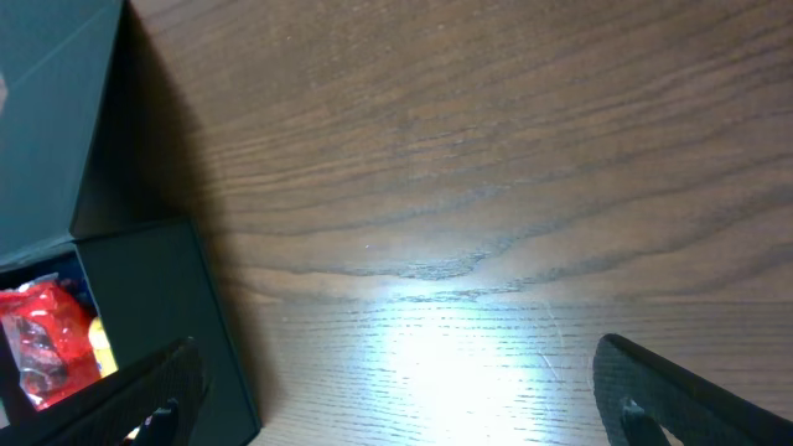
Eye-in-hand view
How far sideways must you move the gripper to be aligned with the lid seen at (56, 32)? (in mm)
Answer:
left: 282 millimeters
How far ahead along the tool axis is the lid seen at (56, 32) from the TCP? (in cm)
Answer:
approximately 29.3 centimeters
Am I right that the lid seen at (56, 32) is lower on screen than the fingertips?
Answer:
no
